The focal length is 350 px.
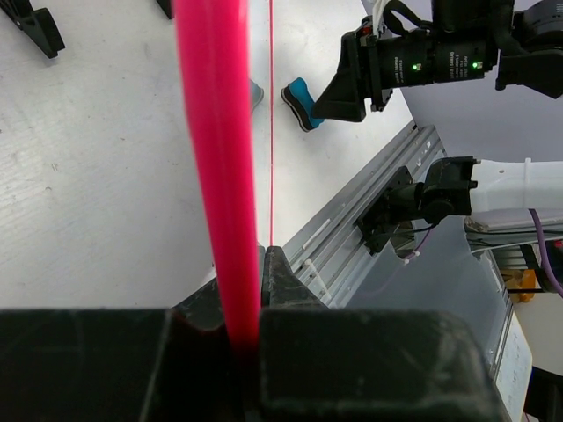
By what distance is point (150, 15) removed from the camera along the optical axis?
1.219 ft

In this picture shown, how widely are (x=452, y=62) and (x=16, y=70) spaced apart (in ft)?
1.330

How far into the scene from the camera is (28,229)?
0.893ft

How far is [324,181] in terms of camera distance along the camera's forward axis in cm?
51.5

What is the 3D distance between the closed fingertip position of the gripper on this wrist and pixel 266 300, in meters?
0.063

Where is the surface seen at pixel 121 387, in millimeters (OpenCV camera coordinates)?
(-14, 15, 30)

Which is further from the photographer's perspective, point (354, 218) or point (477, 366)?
point (354, 218)

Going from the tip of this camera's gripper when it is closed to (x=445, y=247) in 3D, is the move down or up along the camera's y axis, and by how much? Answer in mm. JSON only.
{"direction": "down", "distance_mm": 55}

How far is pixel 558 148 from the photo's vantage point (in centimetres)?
67.0

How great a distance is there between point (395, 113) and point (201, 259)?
0.516 m

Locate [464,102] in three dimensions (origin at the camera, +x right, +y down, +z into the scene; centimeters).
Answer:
(39.9, -23.5, 71.9)

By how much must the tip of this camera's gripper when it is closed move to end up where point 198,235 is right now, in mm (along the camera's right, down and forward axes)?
(-76, 5, 219)

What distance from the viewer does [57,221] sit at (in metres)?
0.286

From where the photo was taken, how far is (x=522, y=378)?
0.937 metres

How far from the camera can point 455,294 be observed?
28.93 inches

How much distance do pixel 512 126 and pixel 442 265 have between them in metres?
0.317

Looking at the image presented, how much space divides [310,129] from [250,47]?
0.138 m

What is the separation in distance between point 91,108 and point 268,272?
0.292 meters

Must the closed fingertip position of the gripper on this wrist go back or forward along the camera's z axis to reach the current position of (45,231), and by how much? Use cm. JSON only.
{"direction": "forward", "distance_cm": 13.0}

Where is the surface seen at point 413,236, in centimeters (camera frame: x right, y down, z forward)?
(26.2, 4.1, 64.8)

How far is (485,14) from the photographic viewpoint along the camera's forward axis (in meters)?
0.317

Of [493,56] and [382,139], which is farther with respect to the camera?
[382,139]

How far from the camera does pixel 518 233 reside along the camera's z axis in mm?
759

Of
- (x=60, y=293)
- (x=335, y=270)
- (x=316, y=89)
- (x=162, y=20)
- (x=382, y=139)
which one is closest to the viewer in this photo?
(x=60, y=293)

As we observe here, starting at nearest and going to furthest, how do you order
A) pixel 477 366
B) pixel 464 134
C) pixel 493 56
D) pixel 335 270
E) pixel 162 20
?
pixel 477 366, pixel 493 56, pixel 162 20, pixel 335 270, pixel 464 134

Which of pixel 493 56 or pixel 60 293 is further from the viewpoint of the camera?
pixel 493 56

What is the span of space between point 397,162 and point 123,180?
50.9 centimetres
